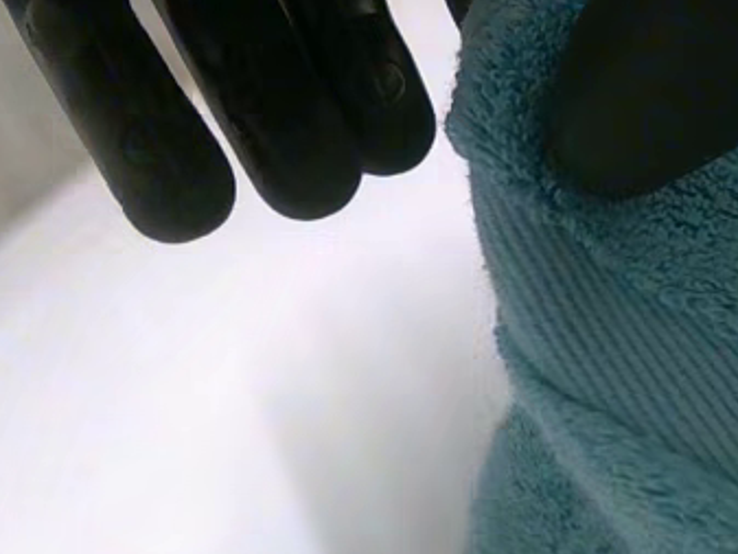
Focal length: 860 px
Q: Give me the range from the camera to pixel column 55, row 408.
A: 16.5 in
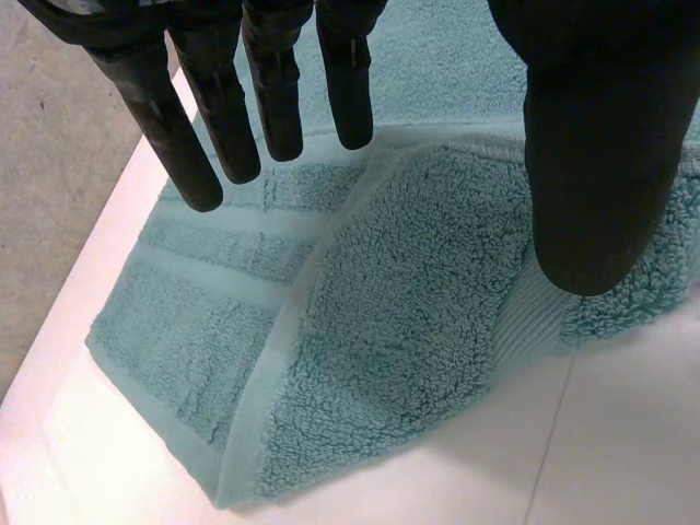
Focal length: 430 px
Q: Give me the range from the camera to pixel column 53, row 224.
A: 19.1 in
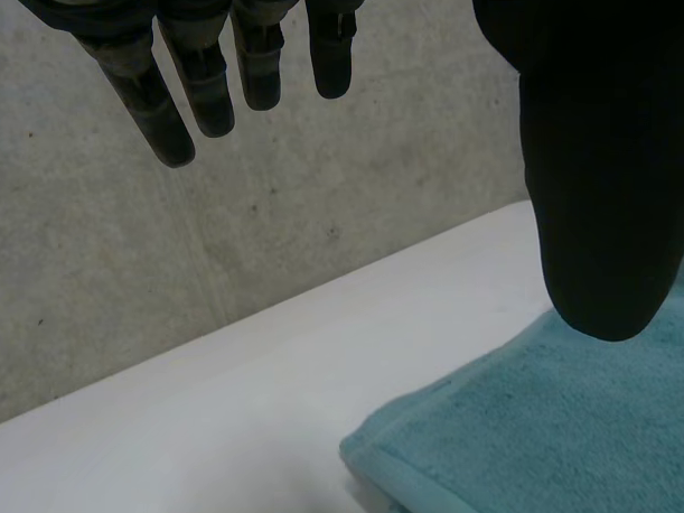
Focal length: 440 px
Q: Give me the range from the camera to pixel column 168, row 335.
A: 24.4 in
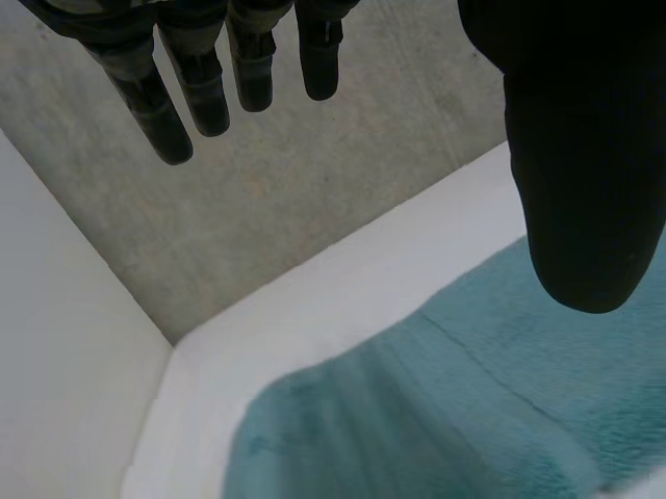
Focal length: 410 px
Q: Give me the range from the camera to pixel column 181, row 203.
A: 23.7 in
